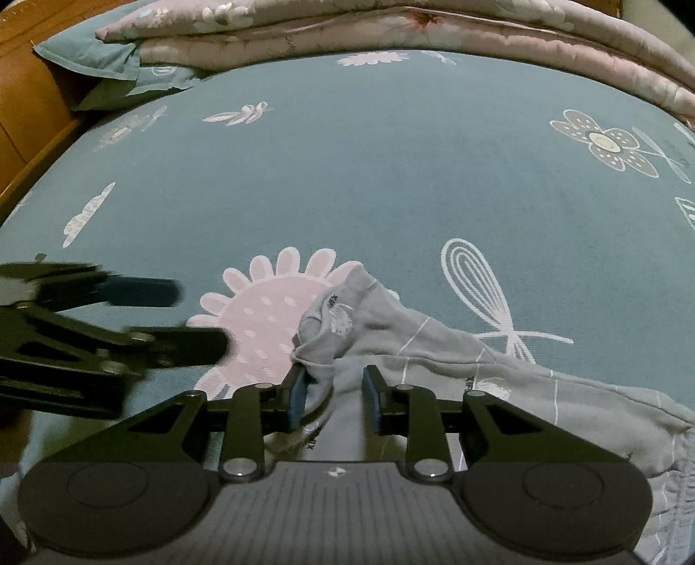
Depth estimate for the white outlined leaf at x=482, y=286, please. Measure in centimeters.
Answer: Estimated at 20.0 cm.
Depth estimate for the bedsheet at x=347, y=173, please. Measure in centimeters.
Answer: Estimated at 28.9 cm.
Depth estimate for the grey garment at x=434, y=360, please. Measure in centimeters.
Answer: Estimated at 16.4 cm.
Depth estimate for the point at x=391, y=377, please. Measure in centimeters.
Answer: Estimated at 15.9 cm.
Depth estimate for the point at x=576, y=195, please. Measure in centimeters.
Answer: Estimated at 23.5 cm.
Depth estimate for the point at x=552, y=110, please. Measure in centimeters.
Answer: Estimated at 33.9 cm.
